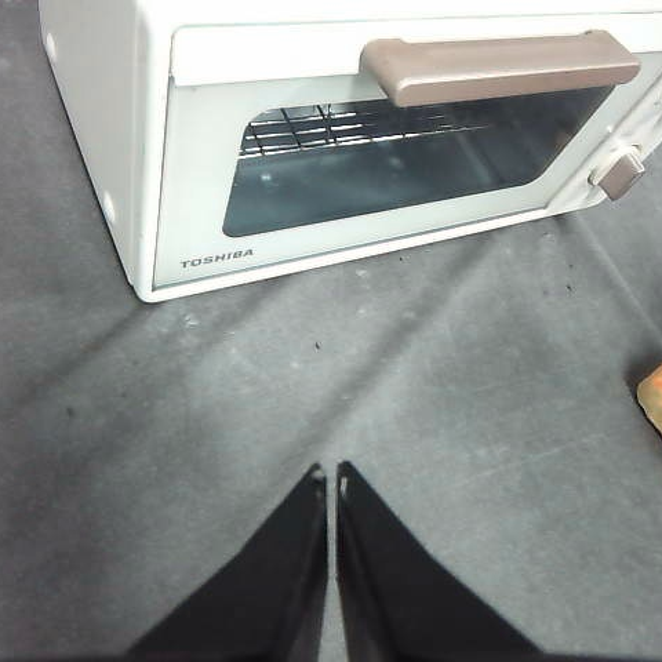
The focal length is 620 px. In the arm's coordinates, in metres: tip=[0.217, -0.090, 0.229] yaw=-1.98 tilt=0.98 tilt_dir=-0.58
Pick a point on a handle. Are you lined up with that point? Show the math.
Handle: pixel (440, 72)
Spot straight below the gripper: (226, 630)
Error right in the picture ≈ 0.045 m
Error up in the picture ≈ 0.165 m
Picture right, in the arm's axes = (cos(yaw), sin(yaw)) = (cos(-1.98), sin(-1.98)) = (-0.398, -0.917)
Picture up, in the arm's axes = (-sin(yaw), cos(yaw)) = (0.917, -0.398)
Move = error right · picture right + error up · picture up = 0.045 · (-0.398, -0.917) + 0.165 · (0.917, -0.398) = (0.133, -0.107) m
Goal = tip + move = (0.217, -0.090) + (0.133, -0.107) = (0.350, -0.197) m
Length of the move = √(0.133² + (-0.107)²) = 0.171 m
Lined up (within 0.02 m)? 0.171 ≥ 0.02, so no
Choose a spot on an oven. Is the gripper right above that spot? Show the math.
Oven: pixel (287, 138)
Spot straight below the gripper: (226, 630)
Error right in the picture ≈ 0.010 m
Error up in the picture ≈ 0.306 m
Picture right, in the arm's axes = (cos(yaw), sin(yaw)) = (cos(-1.98), sin(-1.98)) = (-0.398, -0.917)
Picture up, in the arm's axes = (-sin(yaw), cos(yaw)) = (0.917, -0.398)
Move = error right · picture right + error up · picture up = 0.010 · (-0.398, -0.917) + 0.306 · (0.917, -0.398) = (0.277, -0.131) m
Goal = tip + move = (0.217, -0.090) + (0.277, -0.131) = (0.494, -0.221) m
Length of the move = √(0.277² + (-0.131)²) = 0.306 m
Lined up (within 0.02 m)? 0.306 ≥ 0.02, so no
